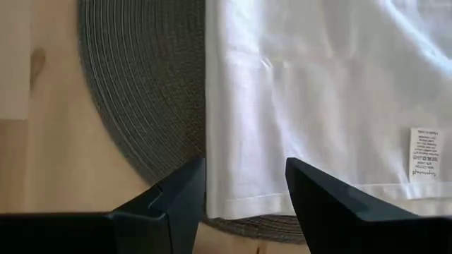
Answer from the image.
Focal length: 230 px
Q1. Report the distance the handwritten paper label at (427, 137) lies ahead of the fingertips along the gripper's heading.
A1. Something like 7.7 centimeters.

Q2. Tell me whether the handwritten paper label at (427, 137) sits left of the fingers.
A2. No.

